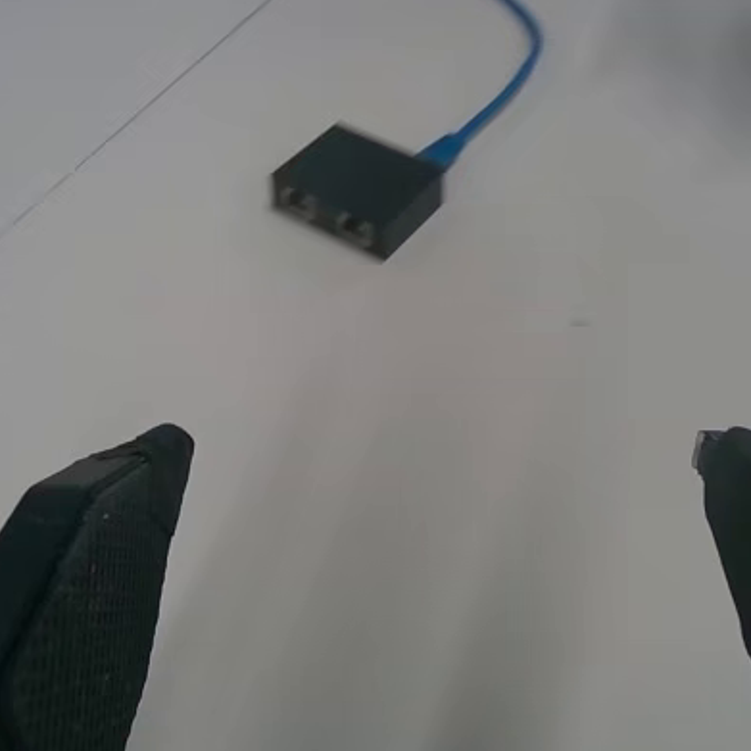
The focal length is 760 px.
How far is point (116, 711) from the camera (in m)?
0.076
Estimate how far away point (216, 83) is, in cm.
34.9
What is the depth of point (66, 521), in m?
0.071
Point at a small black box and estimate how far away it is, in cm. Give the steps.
Location: (354, 187)
Edge pixels: (292, 159), (426, 218)
Size in pixels = √((426 - 292)² + (218 - 159)²) = 146 px
Real size ≈ 5.8 cm
Depth = focal length × real size / size in pixels = 760 × 5.8 / 146 = 30.2 cm
